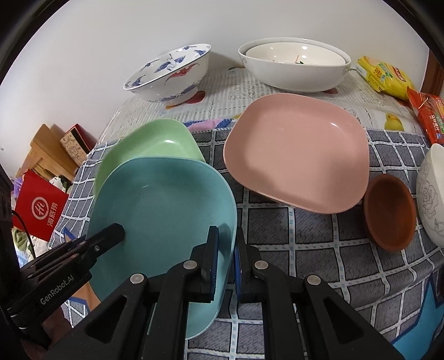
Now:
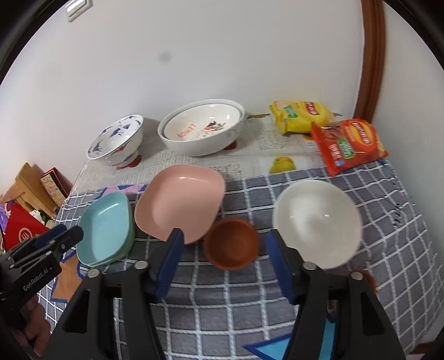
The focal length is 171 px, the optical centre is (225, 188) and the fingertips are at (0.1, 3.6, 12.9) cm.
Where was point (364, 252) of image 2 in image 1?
out of view
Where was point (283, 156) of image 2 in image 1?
[391, 114]
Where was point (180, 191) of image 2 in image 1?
[291, 130]
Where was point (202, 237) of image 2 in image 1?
[359, 201]
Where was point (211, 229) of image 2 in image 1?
[367, 190]
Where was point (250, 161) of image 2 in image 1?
[364, 110]
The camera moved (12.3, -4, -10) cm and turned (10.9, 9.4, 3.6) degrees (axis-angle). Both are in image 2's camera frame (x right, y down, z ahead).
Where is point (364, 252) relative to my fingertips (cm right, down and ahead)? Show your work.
In image 1: out of view, so can't triangulate
Depth ≈ 17.6 cm
Right of the camera ≈ 20.4 cm
Down from the camera ≈ 9.3 cm
From the fingertips = (right, down, depth) - fingertips = (20.4, 9.3, 17.6) - (0.1, 3.6, 12.9) = (20.3, 5.7, 4.7) cm
Between the fingers? no
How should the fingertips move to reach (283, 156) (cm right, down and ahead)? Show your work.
In image 1: (391, 114)
Lens distortion: too large to triangulate
Depth ≈ 32.4 cm
Right of the camera ≈ 11.5 cm
Down from the camera ≈ -6.4 cm
From the fingertips = (right, down, depth) - fingertips = (11.5, -6.4, 32.4) - (0.1, 3.6, 12.9) = (11.4, -10.0, 19.5) cm
Between the fingers? no
